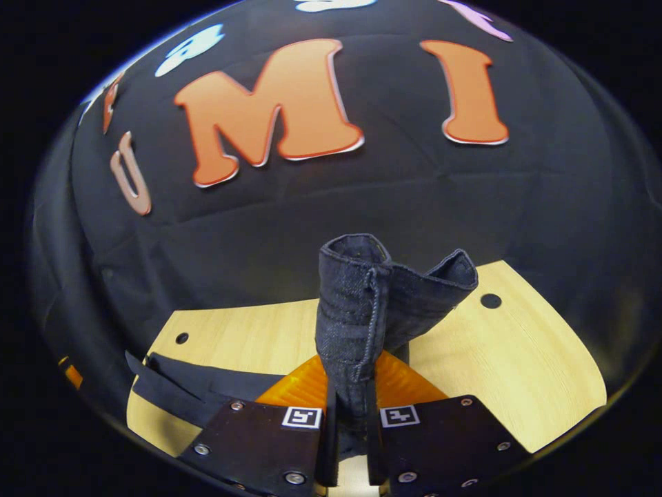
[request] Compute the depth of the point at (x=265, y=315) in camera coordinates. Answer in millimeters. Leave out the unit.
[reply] 539
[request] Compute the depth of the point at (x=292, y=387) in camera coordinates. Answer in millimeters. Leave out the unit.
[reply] 90
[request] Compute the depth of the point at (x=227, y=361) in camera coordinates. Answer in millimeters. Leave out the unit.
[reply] 408
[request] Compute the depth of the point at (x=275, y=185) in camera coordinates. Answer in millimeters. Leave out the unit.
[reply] 400
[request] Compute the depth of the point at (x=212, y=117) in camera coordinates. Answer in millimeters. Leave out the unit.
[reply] 316
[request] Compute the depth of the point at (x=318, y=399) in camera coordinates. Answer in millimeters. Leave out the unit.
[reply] 80
